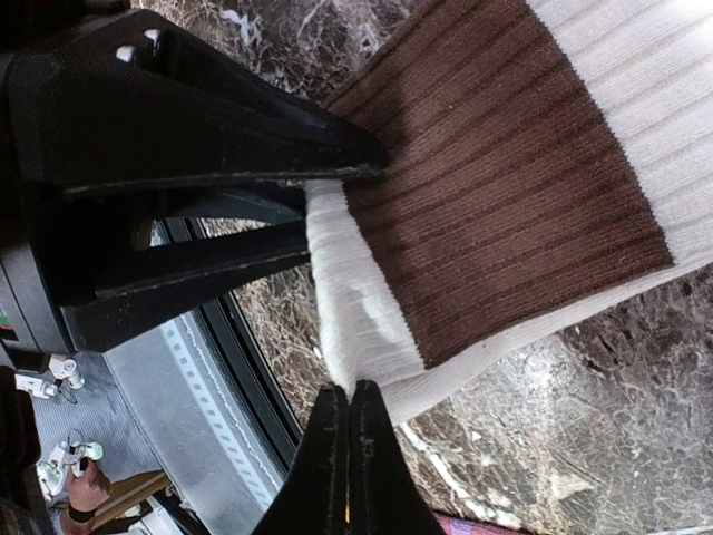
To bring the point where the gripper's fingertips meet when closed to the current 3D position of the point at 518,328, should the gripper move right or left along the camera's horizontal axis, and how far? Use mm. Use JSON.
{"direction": "right", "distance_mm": 41}

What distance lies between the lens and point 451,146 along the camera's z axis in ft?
0.273

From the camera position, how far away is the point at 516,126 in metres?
0.074

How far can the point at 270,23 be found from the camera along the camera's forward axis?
0.115 meters

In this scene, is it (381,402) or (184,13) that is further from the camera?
(184,13)

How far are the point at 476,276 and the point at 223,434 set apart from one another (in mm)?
243

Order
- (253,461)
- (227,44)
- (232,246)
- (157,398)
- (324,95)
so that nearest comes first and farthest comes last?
1. (232,246)
2. (324,95)
3. (227,44)
4. (253,461)
5. (157,398)

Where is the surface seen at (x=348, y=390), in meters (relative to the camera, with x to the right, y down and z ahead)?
(0.001, 0.027, 0.081)

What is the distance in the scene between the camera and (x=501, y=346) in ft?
0.290

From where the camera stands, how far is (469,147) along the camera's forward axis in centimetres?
8.1

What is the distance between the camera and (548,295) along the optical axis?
0.078m

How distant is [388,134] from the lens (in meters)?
0.092

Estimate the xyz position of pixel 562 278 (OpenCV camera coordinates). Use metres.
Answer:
(0.048, 0.002, 0.075)

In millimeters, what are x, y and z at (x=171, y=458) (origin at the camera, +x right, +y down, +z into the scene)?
(-247, 269, 456)

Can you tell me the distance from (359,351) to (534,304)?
42 millimetres

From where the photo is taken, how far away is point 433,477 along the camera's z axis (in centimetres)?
13.4

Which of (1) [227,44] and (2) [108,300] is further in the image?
(1) [227,44]

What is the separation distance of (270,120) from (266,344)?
0.129 m

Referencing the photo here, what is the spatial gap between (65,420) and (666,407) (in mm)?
942

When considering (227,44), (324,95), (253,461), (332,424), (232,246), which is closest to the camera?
(332,424)

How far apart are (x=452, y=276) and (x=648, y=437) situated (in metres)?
0.075

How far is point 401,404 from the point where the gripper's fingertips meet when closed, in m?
0.015

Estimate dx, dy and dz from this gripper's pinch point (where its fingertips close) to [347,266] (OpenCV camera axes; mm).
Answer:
(-1, -30, 7)

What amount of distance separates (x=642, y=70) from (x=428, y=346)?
0.078 m

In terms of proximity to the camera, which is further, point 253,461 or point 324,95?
point 253,461

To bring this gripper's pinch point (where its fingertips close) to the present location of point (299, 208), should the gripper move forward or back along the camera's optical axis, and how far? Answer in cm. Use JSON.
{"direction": "forward", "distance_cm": 2.4}

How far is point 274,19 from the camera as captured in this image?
0.370 ft
